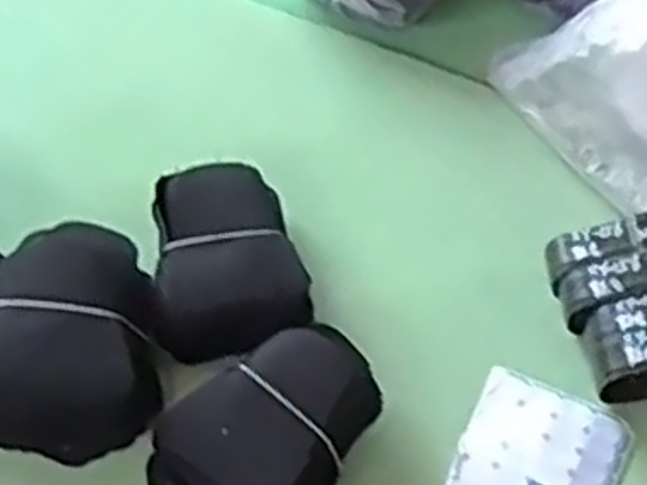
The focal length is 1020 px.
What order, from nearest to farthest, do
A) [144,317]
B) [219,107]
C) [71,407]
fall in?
[71,407] → [144,317] → [219,107]

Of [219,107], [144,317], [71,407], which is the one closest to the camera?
[71,407]

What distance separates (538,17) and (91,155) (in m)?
0.447

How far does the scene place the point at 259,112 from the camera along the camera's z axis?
0.967m

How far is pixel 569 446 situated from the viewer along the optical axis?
0.799 meters

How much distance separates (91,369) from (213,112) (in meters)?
0.325

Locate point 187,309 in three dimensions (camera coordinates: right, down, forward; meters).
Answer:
(-0.106, 0.053, 0.803)

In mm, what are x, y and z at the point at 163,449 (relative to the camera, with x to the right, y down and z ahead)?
(-117, 152, 749)

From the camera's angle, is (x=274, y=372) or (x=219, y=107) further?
(x=219, y=107)

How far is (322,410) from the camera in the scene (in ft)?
2.499

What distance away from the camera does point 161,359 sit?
0.812 m

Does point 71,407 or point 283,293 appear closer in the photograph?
point 71,407

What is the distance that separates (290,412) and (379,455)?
18.0cm

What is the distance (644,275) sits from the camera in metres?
0.797

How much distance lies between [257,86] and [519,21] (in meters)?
0.265

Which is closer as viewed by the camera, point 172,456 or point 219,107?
point 172,456

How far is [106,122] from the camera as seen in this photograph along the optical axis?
3.063ft

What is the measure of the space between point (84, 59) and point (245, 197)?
8.55 inches

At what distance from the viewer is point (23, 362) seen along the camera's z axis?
2.355 feet

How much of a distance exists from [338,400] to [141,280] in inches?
7.00

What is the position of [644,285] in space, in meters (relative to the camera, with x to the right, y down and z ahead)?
(0.255, 0.034, 0.794)

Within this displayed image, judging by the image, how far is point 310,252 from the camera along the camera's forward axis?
940mm

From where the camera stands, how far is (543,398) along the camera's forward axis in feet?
2.689
